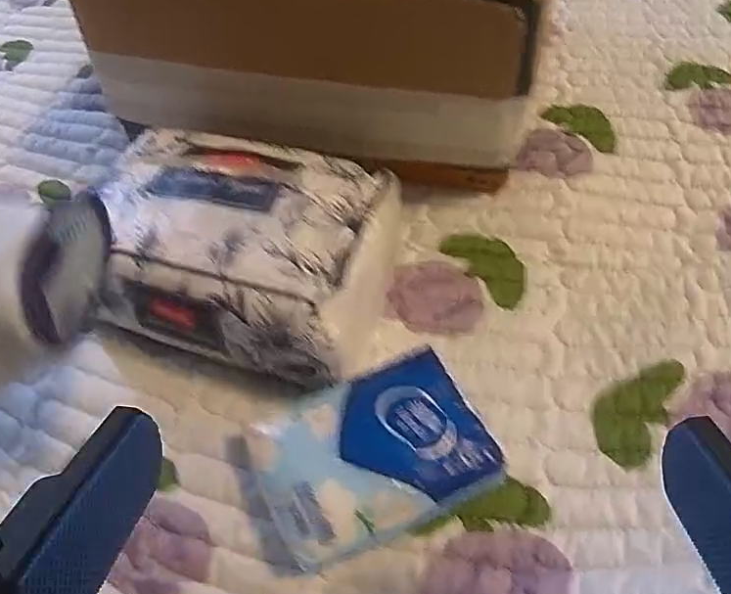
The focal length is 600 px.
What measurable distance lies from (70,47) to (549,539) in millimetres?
431

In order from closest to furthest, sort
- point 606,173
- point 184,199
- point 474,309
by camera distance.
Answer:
point 184,199, point 474,309, point 606,173

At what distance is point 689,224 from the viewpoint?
0.258m

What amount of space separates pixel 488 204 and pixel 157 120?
174 mm

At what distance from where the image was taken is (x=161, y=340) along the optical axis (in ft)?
0.721

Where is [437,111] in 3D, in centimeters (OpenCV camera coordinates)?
(3.0, -7.7, 24.3)

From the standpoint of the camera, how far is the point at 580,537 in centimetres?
18.1

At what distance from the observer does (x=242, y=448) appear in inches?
8.16

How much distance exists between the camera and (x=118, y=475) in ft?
0.309

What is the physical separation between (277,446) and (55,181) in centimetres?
21.6

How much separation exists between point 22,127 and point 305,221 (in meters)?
0.250

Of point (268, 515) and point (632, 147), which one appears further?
point (632, 147)

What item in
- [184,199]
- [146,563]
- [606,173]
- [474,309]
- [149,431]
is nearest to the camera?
[149,431]

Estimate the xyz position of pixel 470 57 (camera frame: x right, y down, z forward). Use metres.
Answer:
(0.040, -0.092, 0.217)

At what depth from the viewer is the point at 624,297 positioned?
241 millimetres

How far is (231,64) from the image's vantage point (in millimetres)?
242

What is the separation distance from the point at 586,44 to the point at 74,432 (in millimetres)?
357

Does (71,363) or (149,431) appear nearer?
(149,431)

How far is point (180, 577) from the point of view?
0.600ft

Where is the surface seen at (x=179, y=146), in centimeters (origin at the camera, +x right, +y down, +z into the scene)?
(-7.7, -6.0, 23.5)

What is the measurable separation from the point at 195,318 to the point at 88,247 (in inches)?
2.24

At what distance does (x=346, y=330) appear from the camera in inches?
7.89
